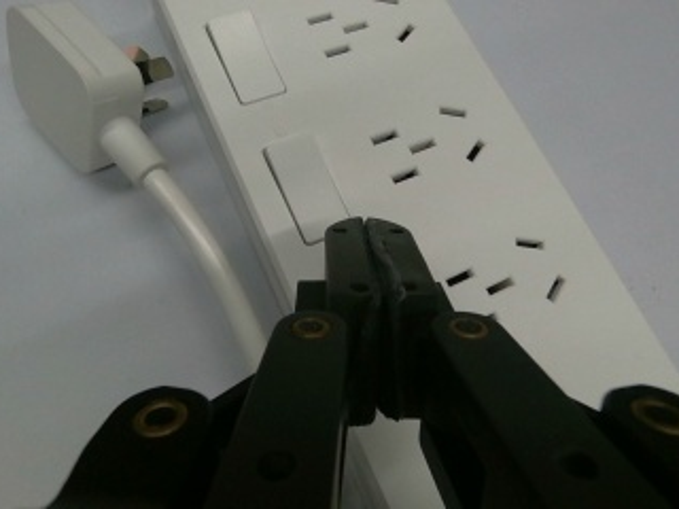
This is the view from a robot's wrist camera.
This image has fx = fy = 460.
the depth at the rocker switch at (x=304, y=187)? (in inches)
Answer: Roughly 4.7 in from the viewpoint.
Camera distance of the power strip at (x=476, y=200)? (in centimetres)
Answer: About 12.6 cm from the camera.
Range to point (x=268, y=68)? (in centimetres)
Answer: Point (x=268, y=68) sits about 13.0 cm away.
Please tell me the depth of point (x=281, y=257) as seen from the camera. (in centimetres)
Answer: 11.4 cm.
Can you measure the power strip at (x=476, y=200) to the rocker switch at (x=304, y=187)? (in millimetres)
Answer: Estimated: 47 mm.
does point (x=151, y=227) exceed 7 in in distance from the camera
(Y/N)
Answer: N
